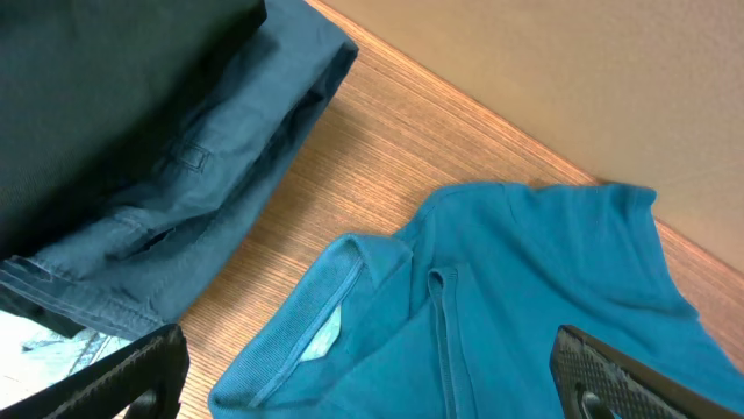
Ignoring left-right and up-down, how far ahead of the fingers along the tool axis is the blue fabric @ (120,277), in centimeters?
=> 9.7
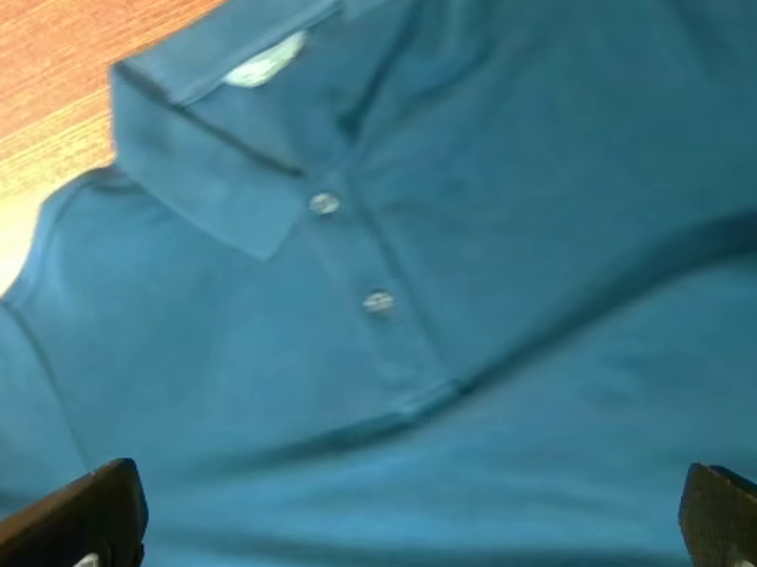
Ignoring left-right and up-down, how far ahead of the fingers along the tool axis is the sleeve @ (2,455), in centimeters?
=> 20.8
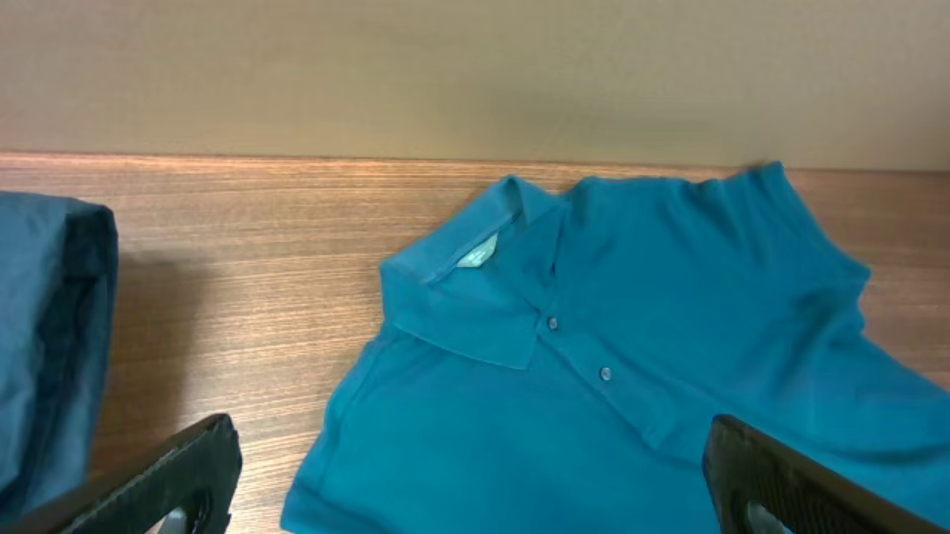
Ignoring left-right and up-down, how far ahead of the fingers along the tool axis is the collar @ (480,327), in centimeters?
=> 26.3
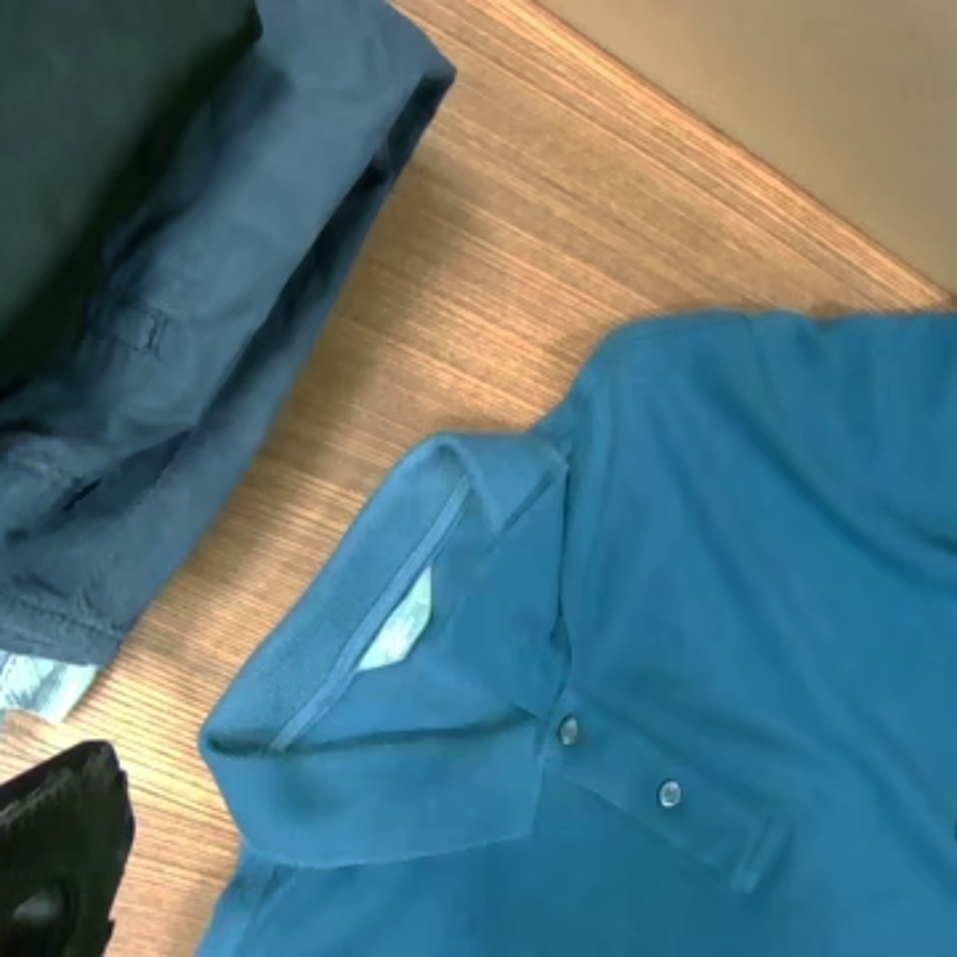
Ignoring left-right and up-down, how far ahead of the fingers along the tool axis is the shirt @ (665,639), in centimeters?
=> 25.9
